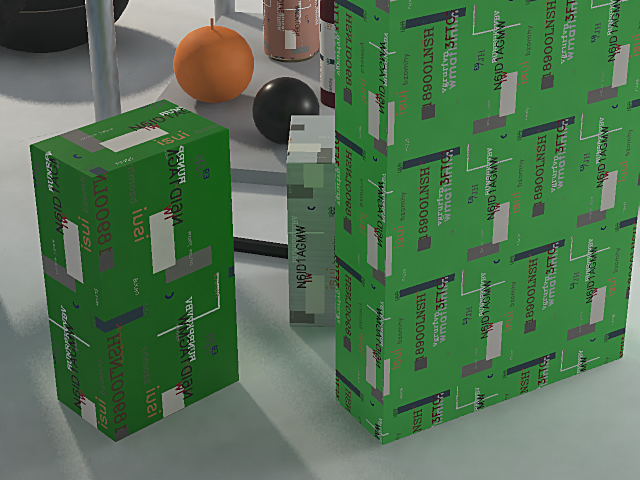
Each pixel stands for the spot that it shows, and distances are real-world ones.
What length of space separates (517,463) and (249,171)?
1.371ft

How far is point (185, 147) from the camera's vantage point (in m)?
0.857

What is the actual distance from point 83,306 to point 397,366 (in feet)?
0.620

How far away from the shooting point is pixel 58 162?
2.752 feet

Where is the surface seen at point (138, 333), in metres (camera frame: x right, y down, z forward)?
(-0.108, 0.056, 0.883)

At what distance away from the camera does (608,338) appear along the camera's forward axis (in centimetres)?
96.5

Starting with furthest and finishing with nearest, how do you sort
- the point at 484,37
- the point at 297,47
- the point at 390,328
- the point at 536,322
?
the point at 297,47 → the point at 536,322 → the point at 390,328 → the point at 484,37

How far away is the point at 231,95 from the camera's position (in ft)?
4.305

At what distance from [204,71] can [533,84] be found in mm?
507

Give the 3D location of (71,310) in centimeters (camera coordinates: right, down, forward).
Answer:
(-14.9, 4.2, 88.7)

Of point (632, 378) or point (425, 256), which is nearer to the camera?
point (425, 256)

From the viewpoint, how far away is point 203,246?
895mm

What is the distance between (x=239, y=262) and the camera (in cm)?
109.9

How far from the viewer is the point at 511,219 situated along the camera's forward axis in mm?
874

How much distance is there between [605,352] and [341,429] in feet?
0.616

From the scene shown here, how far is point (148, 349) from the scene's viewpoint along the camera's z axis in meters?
0.894

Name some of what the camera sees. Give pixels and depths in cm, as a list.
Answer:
- box (138,264): 86.4 cm

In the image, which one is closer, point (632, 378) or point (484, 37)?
point (484, 37)
